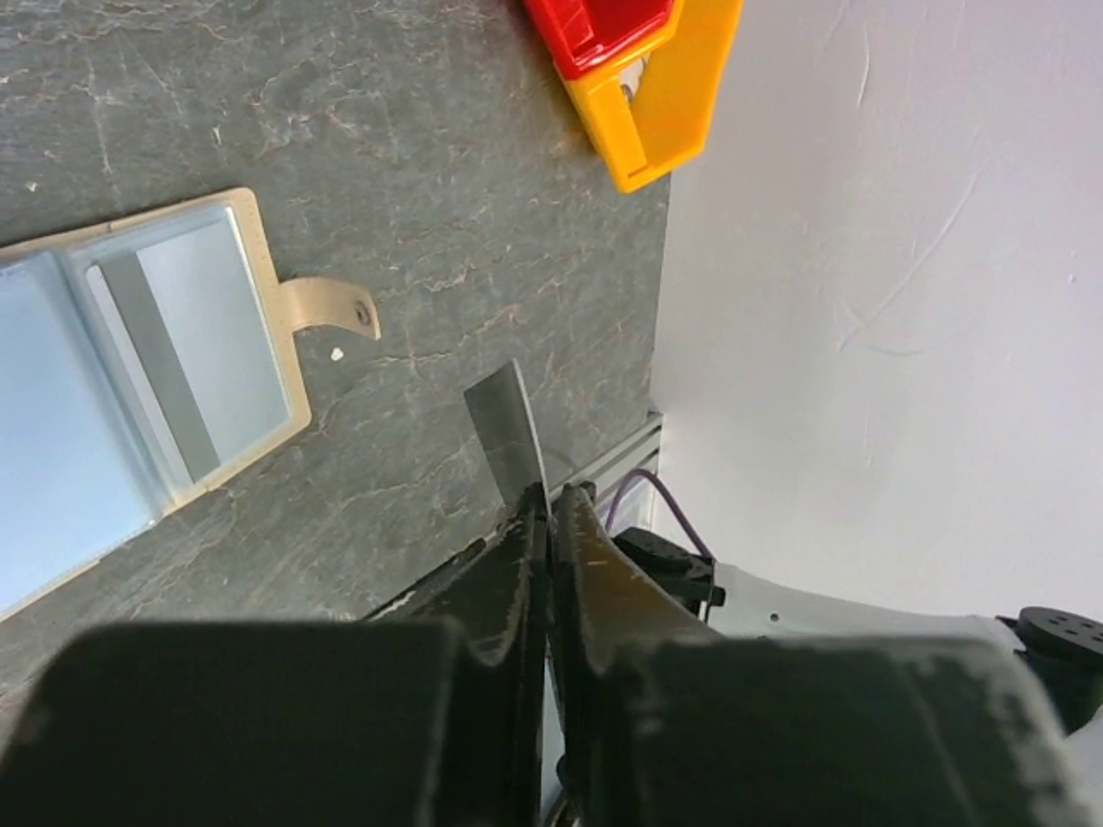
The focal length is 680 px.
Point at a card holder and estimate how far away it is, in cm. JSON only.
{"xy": [207, 328], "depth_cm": 24.5}
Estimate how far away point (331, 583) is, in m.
0.343
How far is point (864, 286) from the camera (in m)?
0.669
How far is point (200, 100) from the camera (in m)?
0.233
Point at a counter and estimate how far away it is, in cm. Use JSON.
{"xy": [380, 121], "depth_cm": 31.1}
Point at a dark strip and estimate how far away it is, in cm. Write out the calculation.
Position in the image: (155, 362)
Endpoints: (118, 259), (204, 475)
Apparent size = √((204 − 118)² + (475 − 259)²) = 232 px
Actual size ≈ 8.3 cm
Distance = focal length × actual size / apparent size = 680 × 8.3 / 232 = 24.3 cm
